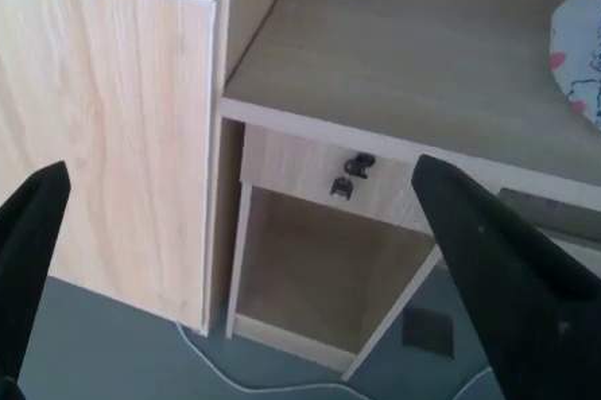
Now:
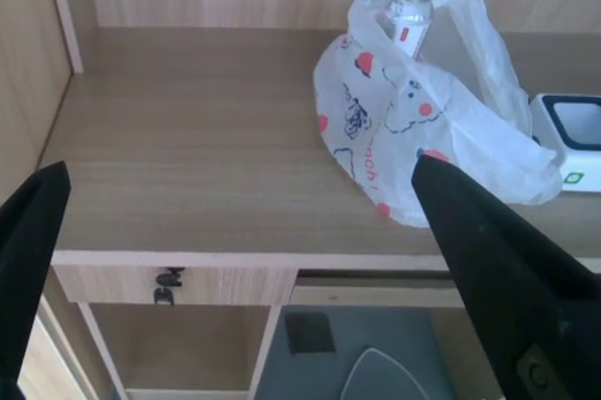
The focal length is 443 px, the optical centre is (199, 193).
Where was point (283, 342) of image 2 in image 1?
[399, 329]
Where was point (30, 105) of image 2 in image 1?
out of view
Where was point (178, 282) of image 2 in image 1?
[364, 173]
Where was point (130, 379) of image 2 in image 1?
[244, 305]
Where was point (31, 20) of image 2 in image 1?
out of view
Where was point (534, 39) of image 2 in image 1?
out of view
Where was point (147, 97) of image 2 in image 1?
[358, 13]
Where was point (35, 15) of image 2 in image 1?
out of view
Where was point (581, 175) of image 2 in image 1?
out of view
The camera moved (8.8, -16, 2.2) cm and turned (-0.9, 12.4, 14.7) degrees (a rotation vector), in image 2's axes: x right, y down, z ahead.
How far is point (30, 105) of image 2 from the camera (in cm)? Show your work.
Match in image 1: out of view, so can't triangulate
Estimated depth: about 51.0 cm
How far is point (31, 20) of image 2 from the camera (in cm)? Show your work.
Match in image 1: out of view, so can't triangulate
Estimated depth: about 50.4 cm
